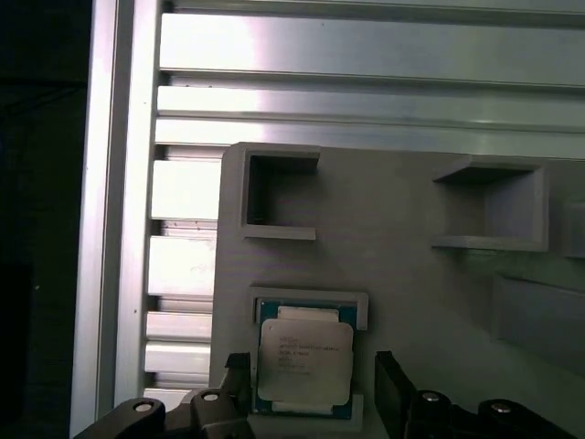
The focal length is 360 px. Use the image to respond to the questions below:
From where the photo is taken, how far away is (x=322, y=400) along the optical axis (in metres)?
0.17

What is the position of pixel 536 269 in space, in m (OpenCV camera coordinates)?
(0.126, 0.024, 0.184)

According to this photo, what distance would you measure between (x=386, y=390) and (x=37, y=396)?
4.027 feet

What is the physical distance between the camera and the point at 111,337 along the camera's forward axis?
19.1 cm

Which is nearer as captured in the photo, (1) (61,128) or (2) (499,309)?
(2) (499,309)

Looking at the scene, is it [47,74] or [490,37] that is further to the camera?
[47,74]

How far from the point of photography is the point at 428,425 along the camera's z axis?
101 millimetres

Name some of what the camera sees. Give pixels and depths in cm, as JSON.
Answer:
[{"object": "cpu", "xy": [303, 361], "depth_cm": 16.8}, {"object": "grey fixture plate", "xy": [402, 275], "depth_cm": 18.4}]

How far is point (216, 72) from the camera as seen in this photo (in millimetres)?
193

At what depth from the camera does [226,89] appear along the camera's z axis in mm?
194

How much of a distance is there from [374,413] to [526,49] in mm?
207

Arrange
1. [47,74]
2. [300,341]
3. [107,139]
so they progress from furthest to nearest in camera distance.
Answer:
[47,74] → [107,139] → [300,341]

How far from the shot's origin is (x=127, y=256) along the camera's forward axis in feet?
0.63

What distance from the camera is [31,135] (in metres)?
1.04

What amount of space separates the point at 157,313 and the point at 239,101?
0.12 meters

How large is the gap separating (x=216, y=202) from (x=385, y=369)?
0.12m

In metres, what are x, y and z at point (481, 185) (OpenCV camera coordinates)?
(0.096, -0.019, 0.182)

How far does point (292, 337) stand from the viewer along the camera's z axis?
168 millimetres
